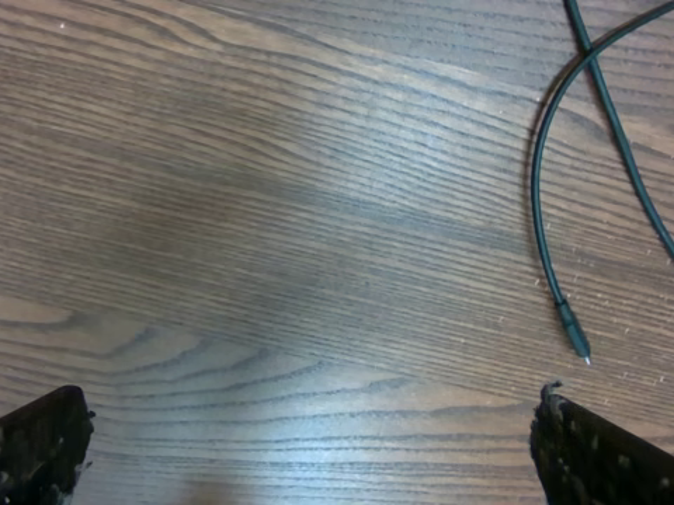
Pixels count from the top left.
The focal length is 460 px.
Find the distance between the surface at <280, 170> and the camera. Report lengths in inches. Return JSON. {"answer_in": 9.0}
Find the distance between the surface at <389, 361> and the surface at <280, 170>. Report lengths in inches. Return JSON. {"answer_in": 4.7}
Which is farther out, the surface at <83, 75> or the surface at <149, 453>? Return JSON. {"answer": "surface at <149, 453>"}
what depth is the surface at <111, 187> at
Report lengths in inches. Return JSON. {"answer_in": 8.8}
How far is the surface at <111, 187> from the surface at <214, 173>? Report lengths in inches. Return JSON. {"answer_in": 2.0}
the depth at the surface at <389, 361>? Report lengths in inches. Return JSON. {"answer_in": 10.0}
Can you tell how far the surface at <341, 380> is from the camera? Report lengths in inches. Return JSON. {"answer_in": 10.0}
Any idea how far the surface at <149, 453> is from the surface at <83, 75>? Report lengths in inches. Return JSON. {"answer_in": 8.1}
